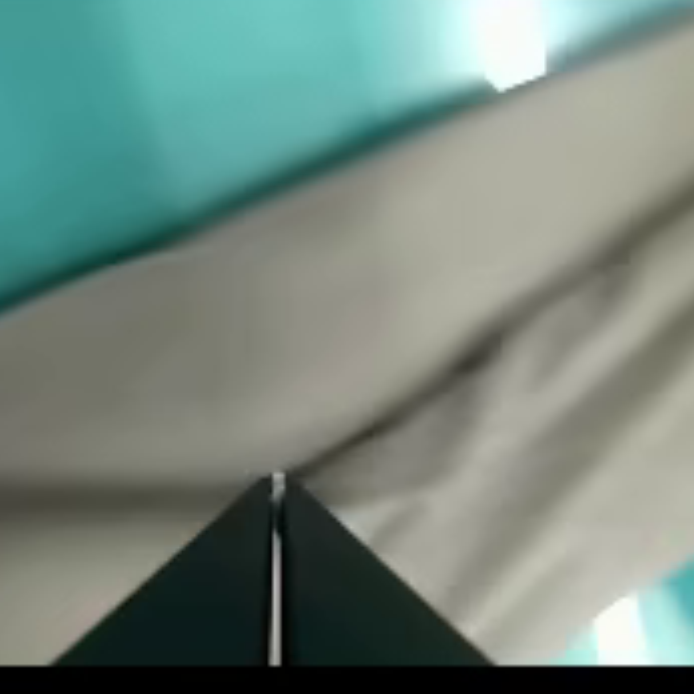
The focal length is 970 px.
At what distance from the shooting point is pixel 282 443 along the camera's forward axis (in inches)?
10.71

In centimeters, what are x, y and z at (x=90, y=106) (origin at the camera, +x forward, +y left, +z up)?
(22.7, 6.1, 5.8)

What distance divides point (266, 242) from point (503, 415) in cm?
10.2

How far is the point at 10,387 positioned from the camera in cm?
22.9

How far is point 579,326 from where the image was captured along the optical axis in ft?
1.041

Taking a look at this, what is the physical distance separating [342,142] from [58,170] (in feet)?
0.255

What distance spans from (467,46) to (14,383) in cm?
15.5

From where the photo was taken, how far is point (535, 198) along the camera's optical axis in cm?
29.7

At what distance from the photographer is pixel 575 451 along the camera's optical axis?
13.03 inches

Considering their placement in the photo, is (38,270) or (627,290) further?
(627,290)

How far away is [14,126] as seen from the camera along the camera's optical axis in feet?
0.718

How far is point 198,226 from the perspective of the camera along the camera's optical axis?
247mm

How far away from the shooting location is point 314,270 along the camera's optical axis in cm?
26.4

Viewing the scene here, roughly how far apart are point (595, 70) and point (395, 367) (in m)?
0.110

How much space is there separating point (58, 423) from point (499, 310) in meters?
0.138

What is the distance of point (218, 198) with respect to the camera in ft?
0.811

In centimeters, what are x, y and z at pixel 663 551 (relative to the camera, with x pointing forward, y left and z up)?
(36.4, -11.6, -7.5)

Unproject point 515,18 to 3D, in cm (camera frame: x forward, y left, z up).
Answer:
(28.2, -4.9, 9.5)

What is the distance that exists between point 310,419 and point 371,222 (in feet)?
0.191
